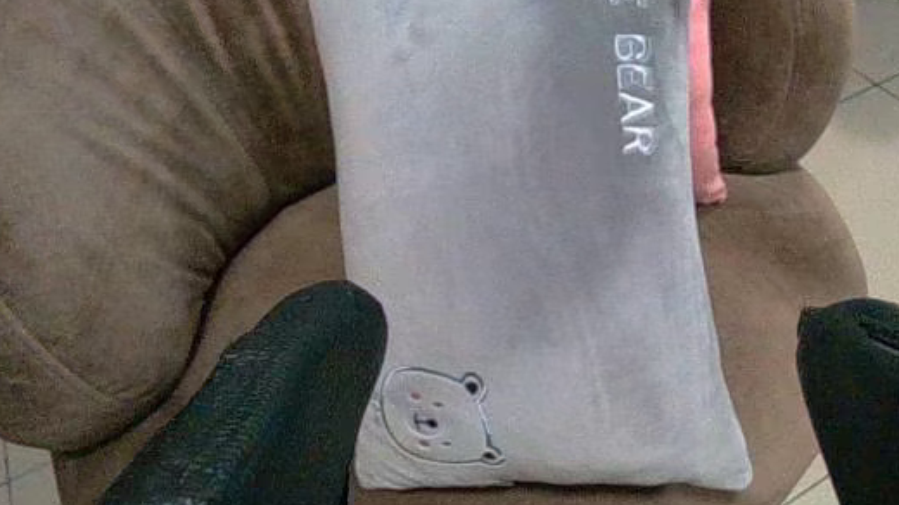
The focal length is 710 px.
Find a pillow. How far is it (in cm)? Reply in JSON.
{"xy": [498, 14], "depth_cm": 40.3}
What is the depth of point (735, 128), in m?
0.746
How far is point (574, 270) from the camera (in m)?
0.432
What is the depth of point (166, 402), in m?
0.601
